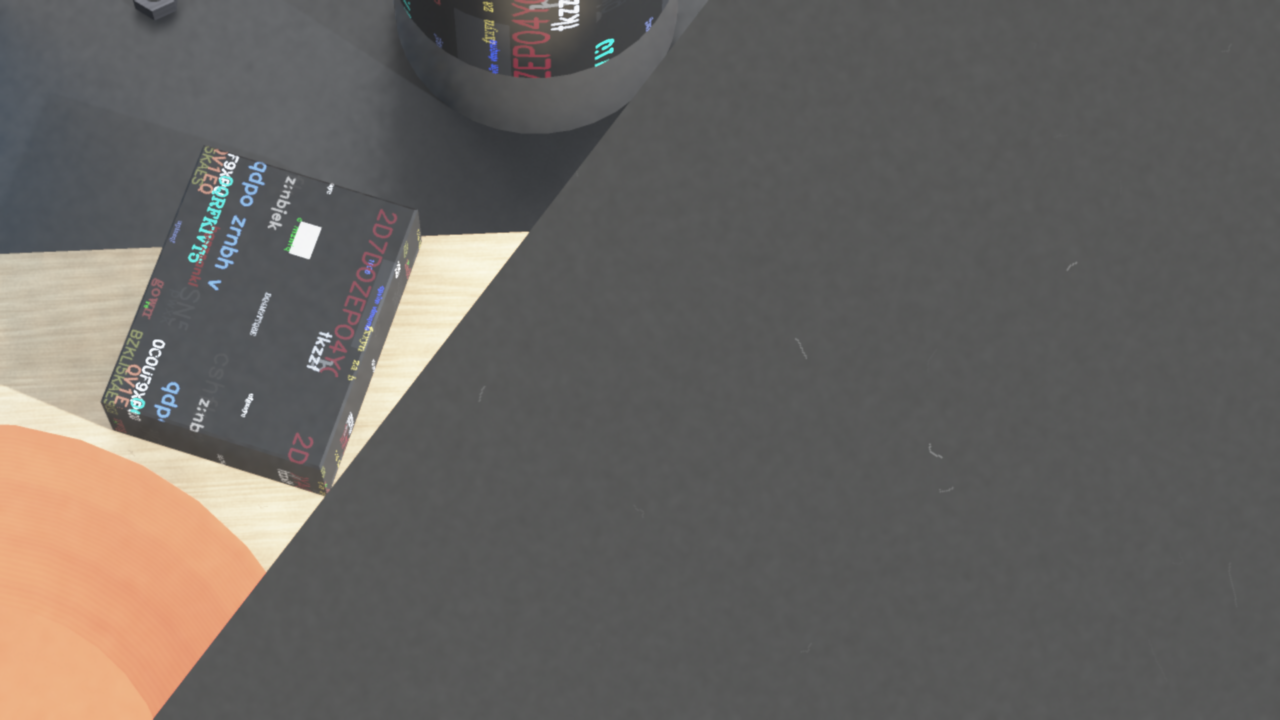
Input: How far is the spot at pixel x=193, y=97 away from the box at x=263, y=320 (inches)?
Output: 3.6
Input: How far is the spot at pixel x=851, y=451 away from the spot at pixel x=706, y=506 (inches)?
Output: 0.7
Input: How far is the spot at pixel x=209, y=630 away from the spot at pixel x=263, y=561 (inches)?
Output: 1.2
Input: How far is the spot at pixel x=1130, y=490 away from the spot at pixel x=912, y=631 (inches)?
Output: 1.3
